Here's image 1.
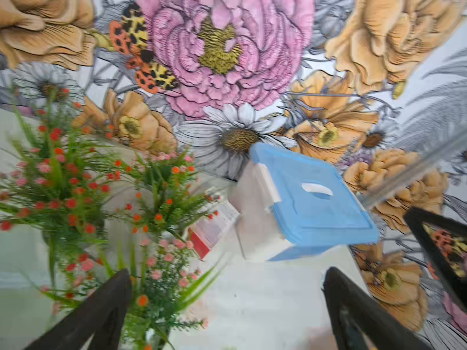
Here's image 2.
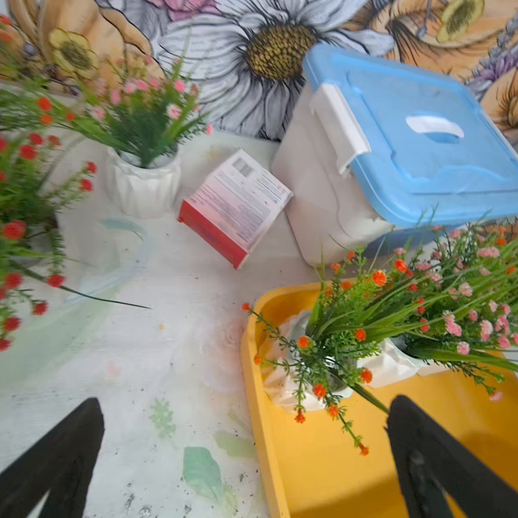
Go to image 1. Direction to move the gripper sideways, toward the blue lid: right.
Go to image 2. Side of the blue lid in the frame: right.
